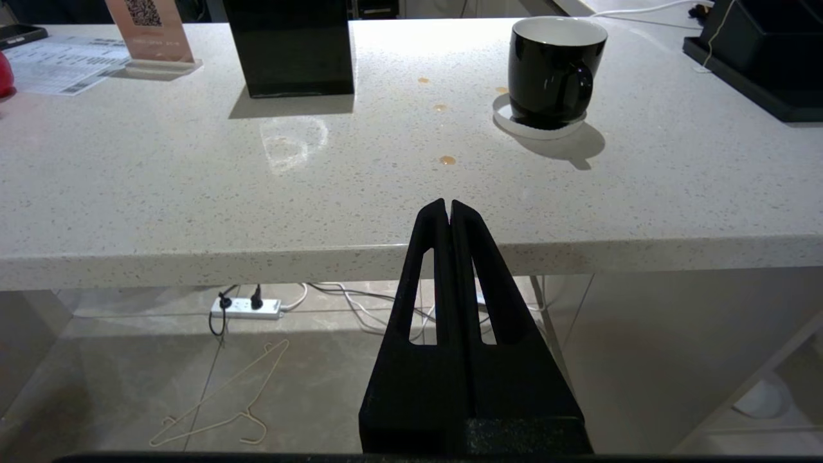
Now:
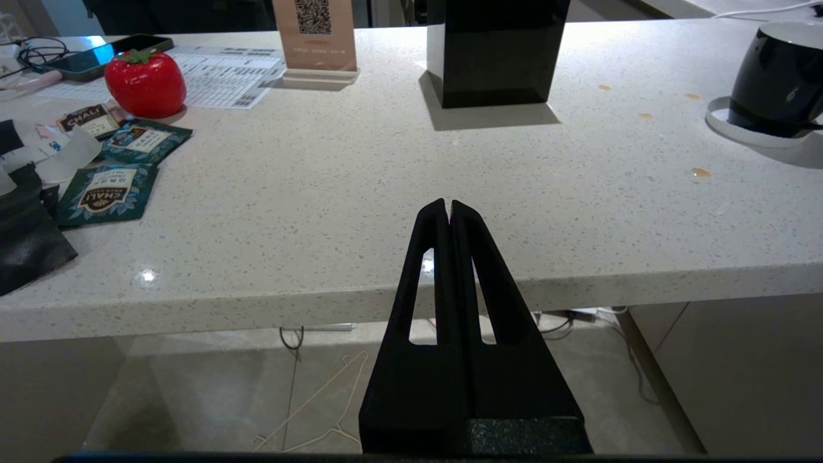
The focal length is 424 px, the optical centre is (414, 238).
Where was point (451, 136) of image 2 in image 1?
[239, 123]
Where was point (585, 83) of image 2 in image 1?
[408, 76]
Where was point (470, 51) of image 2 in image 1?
[261, 43]
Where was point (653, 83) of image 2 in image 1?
[475, 77]
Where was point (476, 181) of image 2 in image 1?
[227, 165]
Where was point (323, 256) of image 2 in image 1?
[34, 227]
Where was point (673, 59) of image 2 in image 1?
hidden
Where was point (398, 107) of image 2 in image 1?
[212, 96]
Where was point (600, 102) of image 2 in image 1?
[408, 94]
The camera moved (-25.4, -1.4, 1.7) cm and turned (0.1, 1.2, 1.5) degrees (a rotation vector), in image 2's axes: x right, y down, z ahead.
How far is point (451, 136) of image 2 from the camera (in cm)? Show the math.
Same point in image 1: (239, 123)
Lens distortion: small
Without the rotation = (239, 123) rotated by (-0.1, -1.2, -1.5) degrees = (226, 128)
Disparity in x = 226 - 451 = -225 px
Pixels from centre = 226 - 414 = -188 px
Depth = (focal length * move right - pixels from centre * move ahead) / disparity = (424 * (-25.4) - (-188) * 1.7) / (-225) = (-10769.6 - (-319.6)) / (-225) = -10450 / (-225) = 46.4 cm
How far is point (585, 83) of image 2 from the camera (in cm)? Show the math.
Same point in image 1: (408, 76)
Lens distortion: small
Without the rotation = (408, 76) rotated by (-0.1, -1.2, -1.5) degrees = (395, 77)
Disparity in x = 395 - 585 = -190 px
Pixels from centre = 395 - 414 = -19 px
Depth = (focal length * move right - pixels from centre * move ahead) / disparity = (424 * (-25.4) - (-19) * 1.7) / (-190) = (-10769.6 - (-32.3)) / (-190) = -10737.3 / (-190) = 56.5 cm
